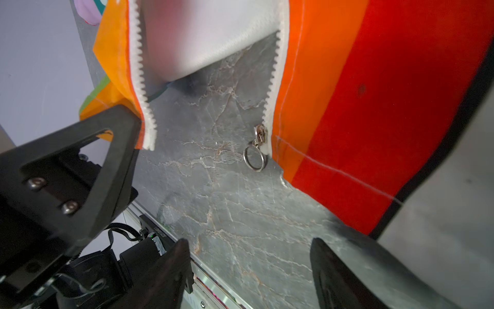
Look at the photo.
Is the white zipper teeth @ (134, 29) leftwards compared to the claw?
Yes.
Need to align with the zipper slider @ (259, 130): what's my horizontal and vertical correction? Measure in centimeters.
0.8 centimeters right and 4.7 centimeters up.
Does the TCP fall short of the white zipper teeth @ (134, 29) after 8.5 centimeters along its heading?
No.
